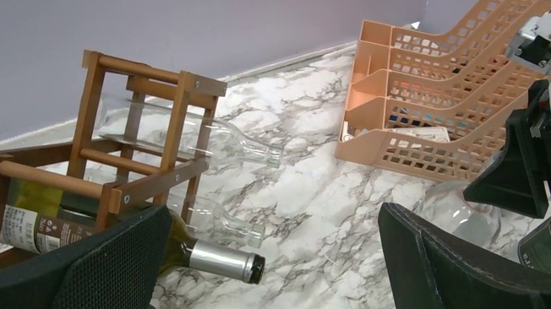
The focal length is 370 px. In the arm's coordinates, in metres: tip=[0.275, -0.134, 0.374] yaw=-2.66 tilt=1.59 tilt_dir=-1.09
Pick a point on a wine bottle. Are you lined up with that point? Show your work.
Wine bottle: pixel (50, 215)
Going straight down, the gripper lands: below the picture
Gap right in the picture ≈ -0.198 m
Gap up in the picture ≈ 0.105 m
Picture right, in the arm's axes = (cos(yaw), sin(yaw)) = (cos(-2.66), sin(-2.66)) = (-0.886, -0.463)
Picture up, in the arm's axes = (-sin(yaw), cos(yaw)) = (0.463, -0.886)
Move = gap right · picture right + gap up · picture up = -0.198 · (-0.886, -0.463) + 0.105 · (0.463, -0.886) = (0.224, -0.001) m
New position = tip + move = (0.275, -0.134) + (0.224, -0.001) = (0.499, -0.135) m
Length of the move = √(0.224² + (-0.001)²) = 0.224 m
Lined up (within 0.02 m)? 0.224 ≥ 0.02, so no
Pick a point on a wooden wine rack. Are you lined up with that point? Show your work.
Wooden wine rack: pixel (187, 89)
Going straight down, the gripper lands: below the picture
Gap right in the picture ≈ -0.089 m
Gap up in the picture ≈ 0.234 m
Picture right, in the arm's axes = (cos(yaw), sin(yaw)) = (cos(-2.66), sin(-2.66)) = (-0.886, -0.463)
Picture up, in the arm's axes = (-sin(yaw), cos(yaw)) = (0.463, -0.886)
Move = gap right · picture right + gap up · picture up = -0.089 · (-0.886, -0.463) + 0.234 · (0.463, -0.886) = (0.187, -0.166) m
New position = tip + move = (0.275, -0.134) + (0.187, -0.166) = (0.462, -0.300) m
Length of the move = √(0.187² + (-0.166)²) = 0.250 m
Lined up (within 0.02 m)? 0.250 ≥ 0.02, so no
